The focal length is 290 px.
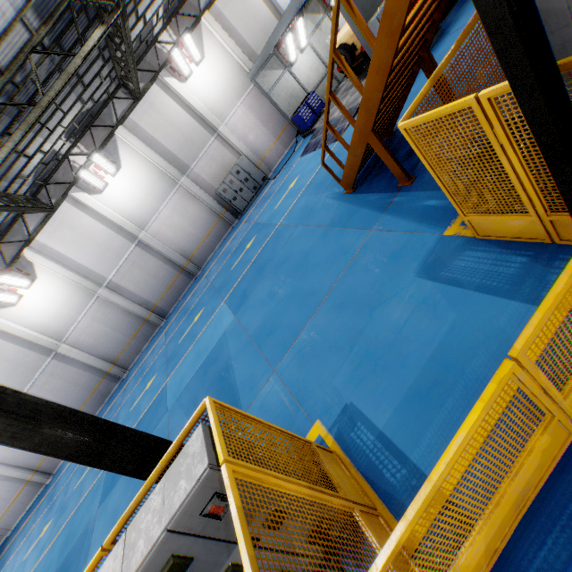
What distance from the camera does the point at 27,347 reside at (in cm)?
1605

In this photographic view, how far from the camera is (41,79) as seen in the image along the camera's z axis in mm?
9672

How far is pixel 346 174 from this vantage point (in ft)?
26.5

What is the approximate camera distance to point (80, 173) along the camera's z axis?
14422 mm

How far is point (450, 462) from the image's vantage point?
1.90 meters

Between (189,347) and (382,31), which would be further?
(189,347)

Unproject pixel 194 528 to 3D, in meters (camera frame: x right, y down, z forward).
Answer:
(-0.87, 2.31, 2.73)

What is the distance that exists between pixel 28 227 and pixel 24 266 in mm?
2103

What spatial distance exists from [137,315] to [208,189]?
8.98 m

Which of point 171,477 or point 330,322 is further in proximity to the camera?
point 330,322

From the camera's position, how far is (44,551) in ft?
37.5

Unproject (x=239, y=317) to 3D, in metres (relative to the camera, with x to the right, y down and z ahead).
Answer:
(-1.61, 1.09, 9.80)

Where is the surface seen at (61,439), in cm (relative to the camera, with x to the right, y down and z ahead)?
(-283, 193, 360)

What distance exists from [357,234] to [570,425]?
17.3ft

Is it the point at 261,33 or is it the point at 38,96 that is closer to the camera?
the point at 38,96

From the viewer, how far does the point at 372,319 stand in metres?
5.18

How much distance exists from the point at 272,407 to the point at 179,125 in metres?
17.0

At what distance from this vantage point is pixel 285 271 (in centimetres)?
908

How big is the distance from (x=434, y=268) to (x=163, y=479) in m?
4.81

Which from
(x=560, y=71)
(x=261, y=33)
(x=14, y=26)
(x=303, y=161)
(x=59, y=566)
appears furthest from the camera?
(x=261, y=33)

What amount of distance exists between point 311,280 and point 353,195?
3.00 m

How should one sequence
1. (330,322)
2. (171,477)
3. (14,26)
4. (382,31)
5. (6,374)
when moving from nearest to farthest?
(171,477) < (382,31) < (330,322) < (14,26) < (6,374)

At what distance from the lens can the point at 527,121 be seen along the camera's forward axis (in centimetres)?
227
